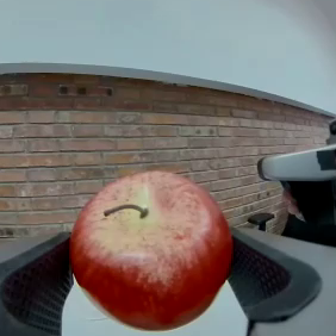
(1) I'd like the distance from the camera to the apple at pixel [150, 248]. Roughly is fine. Don't use digits.
Solution: Six centimetres.
(2) how far away is the surface at [262, 210] from the camera in this shot
Roughly is fine. Don't use digits.
Solution: One hundred seventeen centimetres.
(3) How much farther off is the surface at [297, 222] than the surface at [123, 91]? Roughly is fine. Don't use digits.
Solution: Thirty-four centimetres.
(4) Is the distance from the camera to the surface at [207, 248] greater than the distance to the surface at [240, 53]?
Solution: No.
(5) Is the surface at [242, 77] nearer to the point the photo was taken from than the surface at [308, 88]?
Solution: Yes.
(6) How far is the apple at pixel [150, 248] located from the surface at [308, 88]? Roughly is fine. Don't use digits.
Solution: One hundred seventy-two centimetres.
